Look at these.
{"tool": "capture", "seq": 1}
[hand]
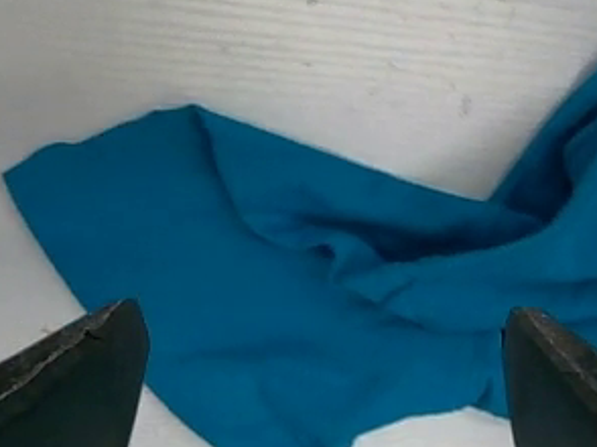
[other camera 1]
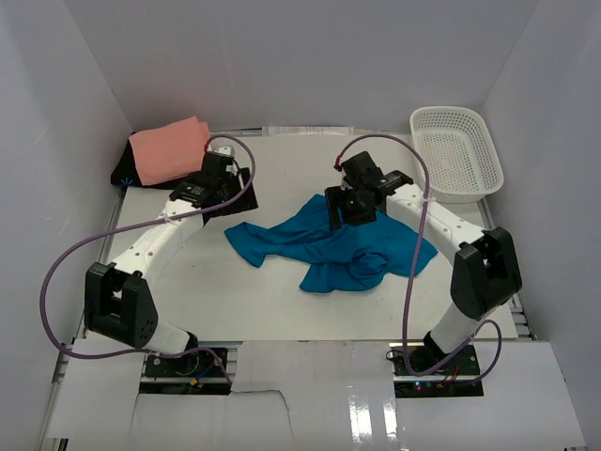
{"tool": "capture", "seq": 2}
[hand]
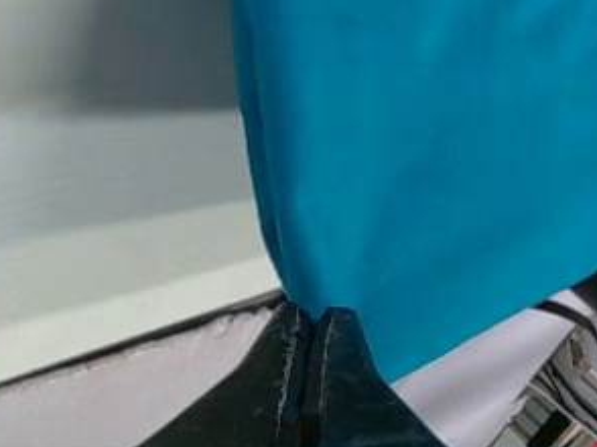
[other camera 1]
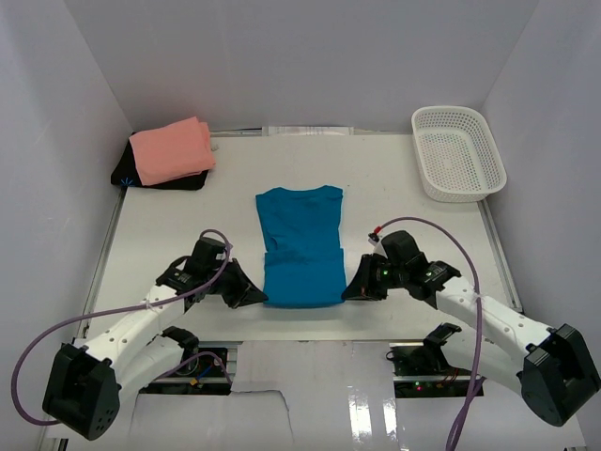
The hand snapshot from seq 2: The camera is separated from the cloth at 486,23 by 203mm.
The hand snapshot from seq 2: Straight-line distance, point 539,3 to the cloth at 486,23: 22mm.
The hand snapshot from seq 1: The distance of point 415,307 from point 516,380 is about 142mm.
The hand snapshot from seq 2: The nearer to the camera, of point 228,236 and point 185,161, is point 185,161.
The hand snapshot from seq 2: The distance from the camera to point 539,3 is 214mm.
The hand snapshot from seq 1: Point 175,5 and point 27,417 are 195mm apart.
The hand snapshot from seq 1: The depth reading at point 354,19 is 281mm.
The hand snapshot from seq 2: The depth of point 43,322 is 213mm.
